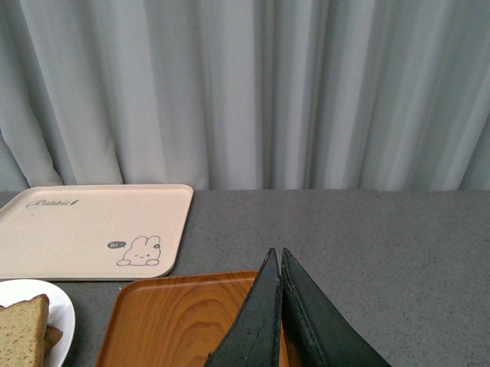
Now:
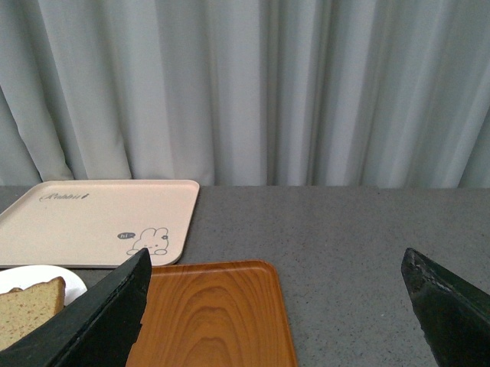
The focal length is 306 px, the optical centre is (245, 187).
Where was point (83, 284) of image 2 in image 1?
[68, 300]
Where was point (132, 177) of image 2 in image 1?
[123, 181]
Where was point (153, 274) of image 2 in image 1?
[144, 287]
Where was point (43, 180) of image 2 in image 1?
[30, 185]
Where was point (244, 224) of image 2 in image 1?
[240, 231]
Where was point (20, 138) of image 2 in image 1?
[4, 142]
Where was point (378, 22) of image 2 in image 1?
[377, 20]
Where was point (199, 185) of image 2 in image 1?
[193, 189]
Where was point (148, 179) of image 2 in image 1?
[139, 184]
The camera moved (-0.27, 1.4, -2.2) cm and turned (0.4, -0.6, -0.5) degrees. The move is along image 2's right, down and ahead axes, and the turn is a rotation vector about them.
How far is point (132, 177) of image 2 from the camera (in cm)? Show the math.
In image 1: (123, 181)
Lens distortion: small
Corrected for the turn = (123, 181) rotated by (-0.4, 0.6, 0.5) degrees = (127, 182)
Parallax in x = 127 − 132 = -5 px, too small to triangulate
Estimated depth ≈ 71.3 cm
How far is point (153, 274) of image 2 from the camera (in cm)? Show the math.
In image 1: (144, 287)
Lens distortion: small
Corrected for the turn = (144, 287) rotated by (-0.4, 0.6, 0.5) degrees = (146, 288)
Parallax in y = 288 − 274 = 14 px
Pixels from centre = 288 − 187 = 101 px
Depth = (focal length × move down − pixels from centre × move ahead) / parallax = (306 × 1.4 − 101 × (-2.2)) / 14 = (428.4 − (-222.2)) / 14 = 650.6 / 14 = 46.5 cm
